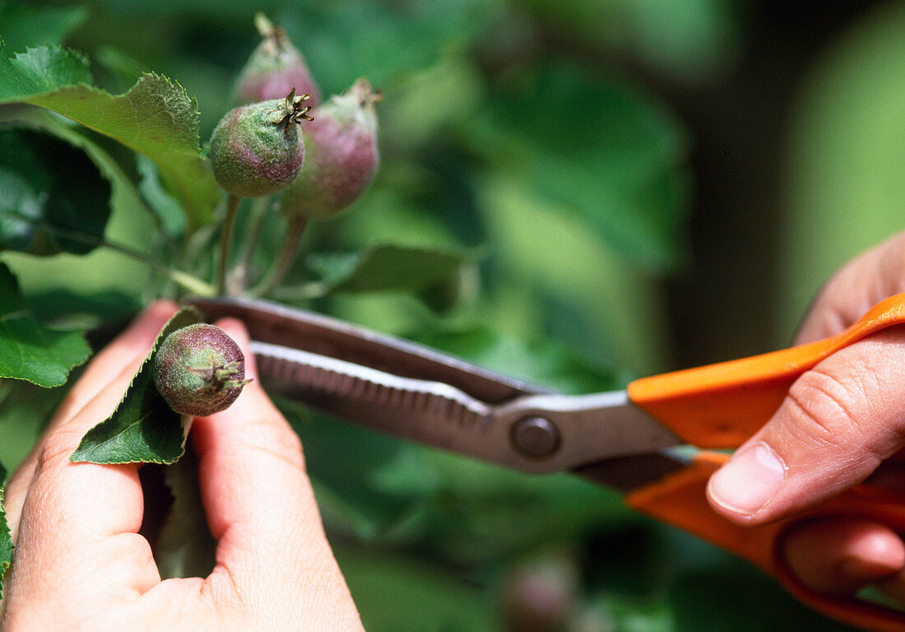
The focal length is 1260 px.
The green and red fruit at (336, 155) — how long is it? Maybe 1 inch.
